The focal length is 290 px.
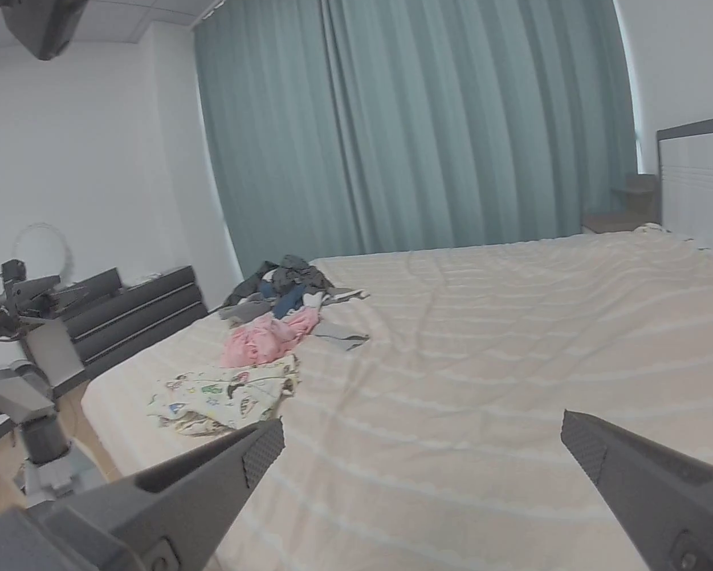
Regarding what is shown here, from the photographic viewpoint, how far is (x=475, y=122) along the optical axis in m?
1.400

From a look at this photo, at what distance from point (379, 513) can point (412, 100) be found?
1.852 m

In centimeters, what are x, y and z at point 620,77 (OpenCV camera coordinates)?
(131.5, -109.7, 92.0)

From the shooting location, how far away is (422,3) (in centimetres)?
126.7

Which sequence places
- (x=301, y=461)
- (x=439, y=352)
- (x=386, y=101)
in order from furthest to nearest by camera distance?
(x=386, y=101) > (x=439, y=352) > (x=301, y=461)

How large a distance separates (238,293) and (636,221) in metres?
1.910

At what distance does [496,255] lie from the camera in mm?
1159

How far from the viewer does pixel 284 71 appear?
189.9 cm

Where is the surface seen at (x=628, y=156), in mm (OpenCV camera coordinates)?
(1449, -713, 1085)

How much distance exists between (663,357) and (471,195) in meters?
1.430

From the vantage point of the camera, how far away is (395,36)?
1.428 m

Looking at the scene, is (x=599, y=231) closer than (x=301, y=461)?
No

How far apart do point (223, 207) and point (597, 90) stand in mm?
3086

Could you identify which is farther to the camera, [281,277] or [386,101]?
[386,101]

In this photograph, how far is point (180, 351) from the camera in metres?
1.013

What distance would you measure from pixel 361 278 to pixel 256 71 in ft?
6.591

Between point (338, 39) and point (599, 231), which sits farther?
point (338, 39)

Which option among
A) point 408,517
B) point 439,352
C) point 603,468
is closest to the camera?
point 603,468

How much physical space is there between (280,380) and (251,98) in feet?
7.872

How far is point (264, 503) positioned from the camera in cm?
36.9

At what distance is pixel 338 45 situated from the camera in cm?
163.5

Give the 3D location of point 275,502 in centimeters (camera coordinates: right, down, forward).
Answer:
(-12.6, 30.4, 36.7)

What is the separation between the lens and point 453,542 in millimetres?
253
